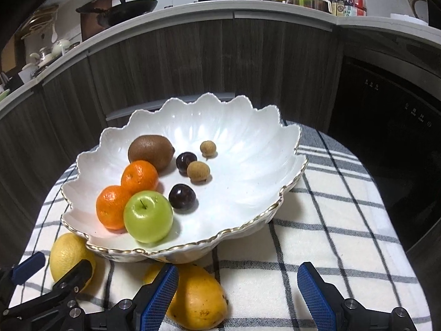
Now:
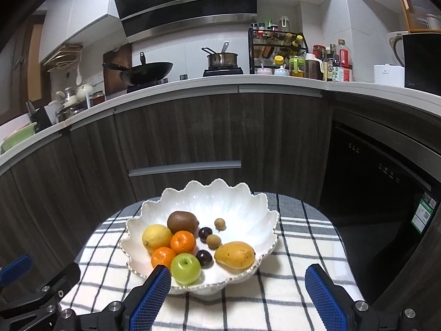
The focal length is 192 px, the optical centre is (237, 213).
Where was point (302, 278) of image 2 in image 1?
[334, 230]
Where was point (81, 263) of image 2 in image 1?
[36, 227]
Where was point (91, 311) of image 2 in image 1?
[40, 291]
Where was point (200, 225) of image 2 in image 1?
[178, 152]
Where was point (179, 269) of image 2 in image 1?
[134, 218]
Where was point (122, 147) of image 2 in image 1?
[97, 91]
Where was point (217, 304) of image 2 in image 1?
[204, 273]
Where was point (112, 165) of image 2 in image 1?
[87, 113]
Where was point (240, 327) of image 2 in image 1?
[245, 315]
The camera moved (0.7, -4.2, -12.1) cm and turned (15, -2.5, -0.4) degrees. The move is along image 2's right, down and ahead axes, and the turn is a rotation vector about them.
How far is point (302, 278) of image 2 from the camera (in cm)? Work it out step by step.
Match in image 1: (334, 230)
Lens distortion: too large to triangulate
Depth: about 29.7 cm
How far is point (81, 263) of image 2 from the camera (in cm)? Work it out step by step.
Match in image 1: (36, 227)
Lens distortion: too large to triangulate
Depth: about 31.7 cm
